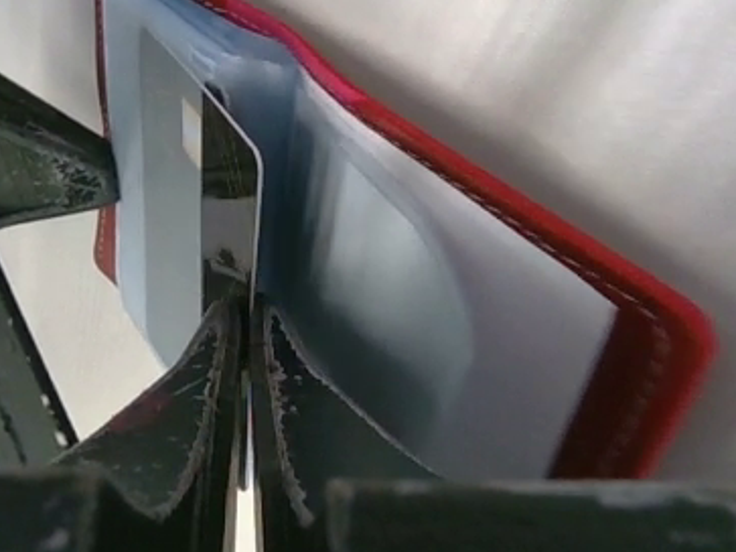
1. Is point <301, 268> nearer than 28 cm to the camera or not? Reply YES or NO.
YES
2. how far away is point <41, 256> from the camera in this shot
Roughly is fine.
~29 cm
3. depth from camera for point <374, 155>
Roughly is fine.
~12 cm
4. Can you tell how far point <511, 84> is from the camera? Roughly is fine.
~11 cm
